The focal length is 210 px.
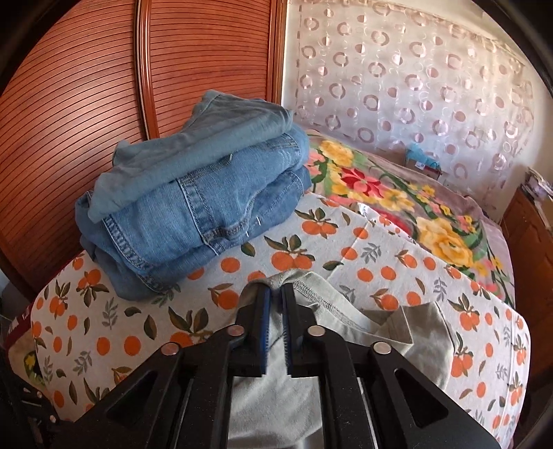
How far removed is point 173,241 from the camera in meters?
0.150

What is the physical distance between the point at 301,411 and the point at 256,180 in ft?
0.617

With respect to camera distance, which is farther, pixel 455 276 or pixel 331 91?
pixel 331 91

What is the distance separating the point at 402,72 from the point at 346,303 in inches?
74.15

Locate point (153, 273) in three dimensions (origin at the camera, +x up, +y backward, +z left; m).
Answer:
(-0.032, -0.157, 0.102)

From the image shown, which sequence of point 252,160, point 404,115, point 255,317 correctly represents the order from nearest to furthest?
point 255,317, point 252,160, point 404,115

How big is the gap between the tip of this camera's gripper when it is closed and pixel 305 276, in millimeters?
37

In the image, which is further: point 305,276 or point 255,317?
point 305,276

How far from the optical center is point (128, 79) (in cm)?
42.1

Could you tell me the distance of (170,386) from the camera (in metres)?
0.050

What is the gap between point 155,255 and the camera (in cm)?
14.6

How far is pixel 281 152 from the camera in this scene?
19.7 centimetres

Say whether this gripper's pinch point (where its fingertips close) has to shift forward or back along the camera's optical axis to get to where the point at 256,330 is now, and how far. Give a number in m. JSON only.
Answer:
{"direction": "back", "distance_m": 0.048}

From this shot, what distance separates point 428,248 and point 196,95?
1013 millimetres

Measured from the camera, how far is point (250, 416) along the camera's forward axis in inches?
4.18

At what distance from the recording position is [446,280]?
0.195 m

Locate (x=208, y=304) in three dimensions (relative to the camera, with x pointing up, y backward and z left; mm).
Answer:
(-60, -174, 58)

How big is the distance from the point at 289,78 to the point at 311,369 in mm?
2244

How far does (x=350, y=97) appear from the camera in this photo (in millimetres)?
1491

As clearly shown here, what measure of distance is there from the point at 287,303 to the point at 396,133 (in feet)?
6.259

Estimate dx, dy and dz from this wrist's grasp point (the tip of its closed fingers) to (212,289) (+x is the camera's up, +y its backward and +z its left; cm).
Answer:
(-1.2, -5.6, 5.8)

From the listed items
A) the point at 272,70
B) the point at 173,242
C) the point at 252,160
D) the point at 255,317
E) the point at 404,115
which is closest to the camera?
the point at 255,317

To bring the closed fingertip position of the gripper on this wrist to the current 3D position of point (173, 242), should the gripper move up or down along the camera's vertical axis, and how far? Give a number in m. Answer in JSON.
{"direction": "up", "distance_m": 0.031}

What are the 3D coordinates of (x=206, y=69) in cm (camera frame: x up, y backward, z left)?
(64.3, -61.4, 26.7)

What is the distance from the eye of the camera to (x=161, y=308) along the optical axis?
16.6 centimetres

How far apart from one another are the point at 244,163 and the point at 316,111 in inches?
77.76

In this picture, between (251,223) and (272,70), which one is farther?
(272,70)
